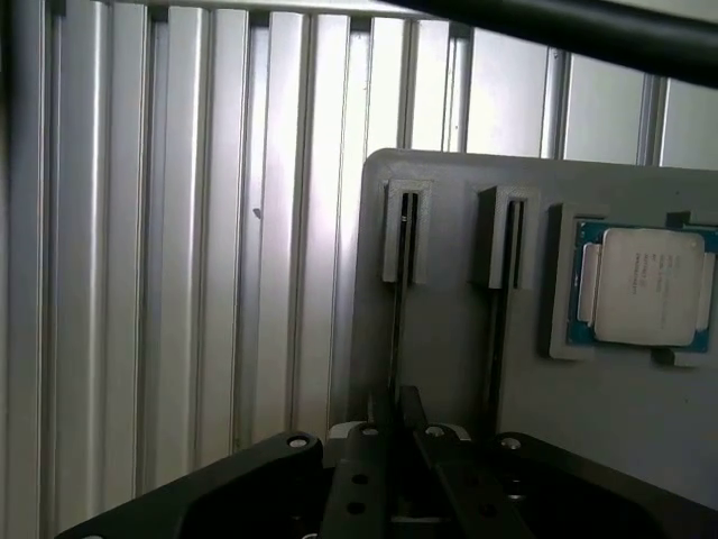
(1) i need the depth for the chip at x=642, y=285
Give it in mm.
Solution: Close to 159 mm.
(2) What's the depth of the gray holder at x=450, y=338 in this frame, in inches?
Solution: That's 6.8 in.
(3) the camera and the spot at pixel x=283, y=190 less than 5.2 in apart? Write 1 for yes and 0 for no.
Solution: 0
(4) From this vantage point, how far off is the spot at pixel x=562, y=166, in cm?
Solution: Estimated at 17.1 cm.
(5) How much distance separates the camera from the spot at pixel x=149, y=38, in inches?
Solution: It's about 6.9 in away.
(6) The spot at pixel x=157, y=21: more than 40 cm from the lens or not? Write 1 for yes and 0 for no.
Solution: 0
